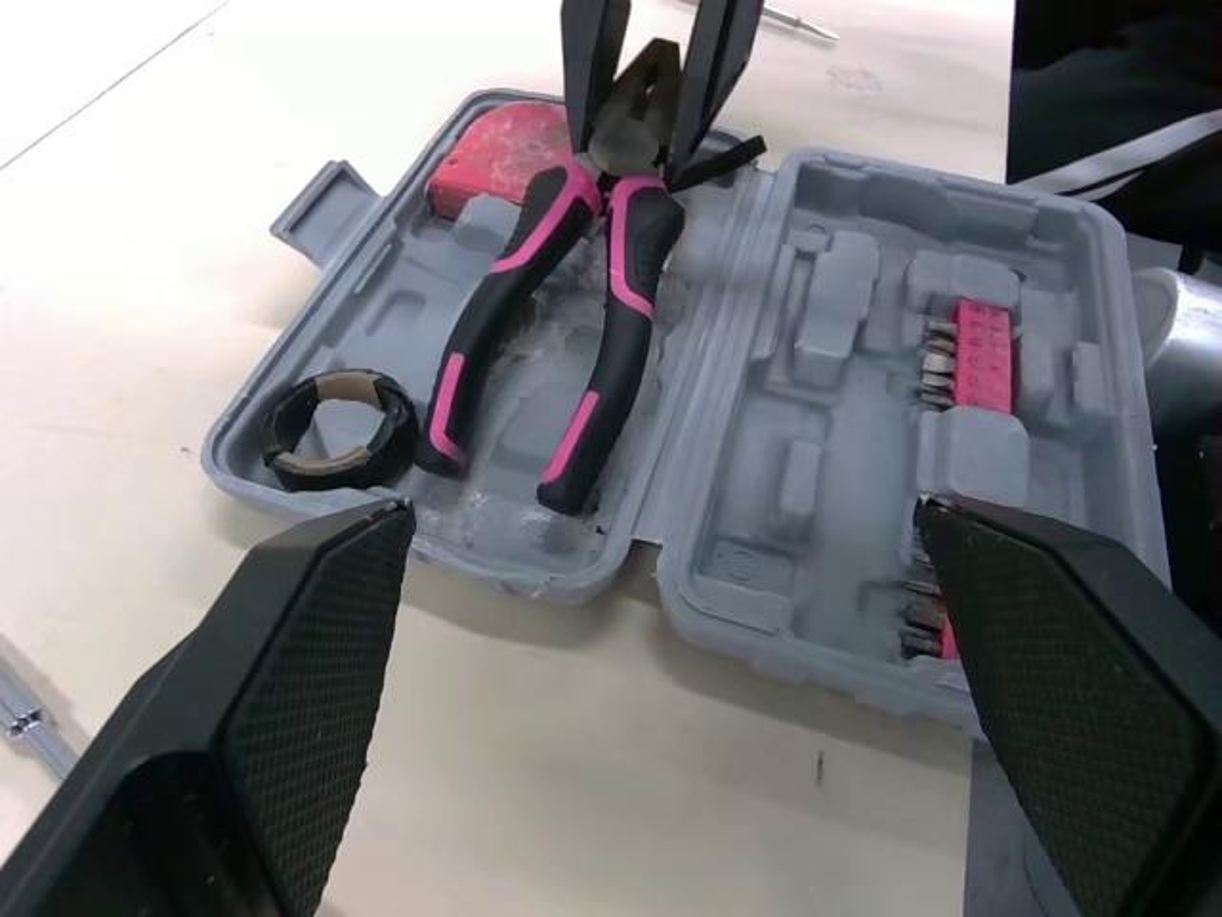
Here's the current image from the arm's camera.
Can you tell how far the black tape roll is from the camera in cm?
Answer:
Estimated at 20 cm.
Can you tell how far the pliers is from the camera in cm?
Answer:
Estimated at 23 cm.
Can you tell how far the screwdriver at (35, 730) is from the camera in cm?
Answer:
Estimated at 18 cm.
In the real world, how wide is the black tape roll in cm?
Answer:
It's about 4 cm across.
